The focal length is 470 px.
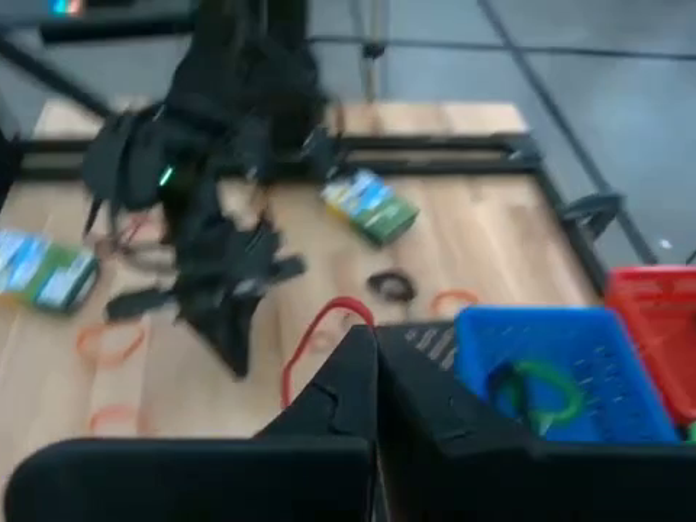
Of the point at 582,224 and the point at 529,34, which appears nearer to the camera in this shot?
the point at 582,224

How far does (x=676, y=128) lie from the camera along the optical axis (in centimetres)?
247.4

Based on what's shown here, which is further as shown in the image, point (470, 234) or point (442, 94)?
point (442, 94)

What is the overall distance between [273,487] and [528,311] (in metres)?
0.312

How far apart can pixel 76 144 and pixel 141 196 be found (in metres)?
0.372

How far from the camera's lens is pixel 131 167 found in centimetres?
33.7

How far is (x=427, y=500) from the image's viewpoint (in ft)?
0.208

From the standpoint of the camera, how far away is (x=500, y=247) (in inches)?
24.34

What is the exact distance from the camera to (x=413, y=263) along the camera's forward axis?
0.585 meters

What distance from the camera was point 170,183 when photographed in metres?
0.364

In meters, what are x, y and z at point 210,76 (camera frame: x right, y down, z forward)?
(-0.113, -0.152, 0.383)

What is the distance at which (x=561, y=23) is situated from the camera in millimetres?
3103

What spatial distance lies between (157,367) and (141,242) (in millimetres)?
168

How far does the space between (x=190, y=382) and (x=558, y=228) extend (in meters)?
0.515

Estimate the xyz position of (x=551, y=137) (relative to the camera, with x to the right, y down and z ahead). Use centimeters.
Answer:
(98.2, -59.9, 229.0)

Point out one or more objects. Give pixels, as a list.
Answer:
- red rubber band [337,311]

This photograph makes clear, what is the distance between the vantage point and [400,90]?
238.8 cm

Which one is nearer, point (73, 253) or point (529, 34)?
point (73, 253)
